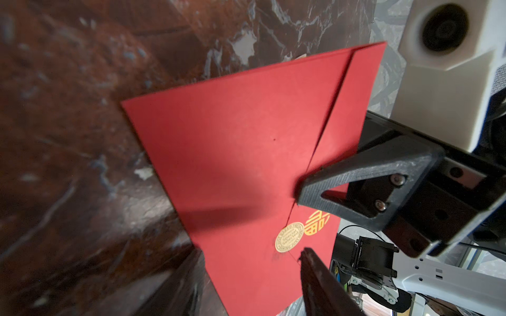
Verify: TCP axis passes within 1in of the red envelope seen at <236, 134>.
no
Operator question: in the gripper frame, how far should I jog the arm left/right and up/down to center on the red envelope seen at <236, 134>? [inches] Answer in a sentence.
It's 0.3in left and 2.4in up in the gripper's frame.
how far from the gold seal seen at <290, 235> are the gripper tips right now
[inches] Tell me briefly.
1.6in in a straight line.
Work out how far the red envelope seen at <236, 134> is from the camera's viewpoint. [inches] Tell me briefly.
Roughly 3.0in from the viewpoint.
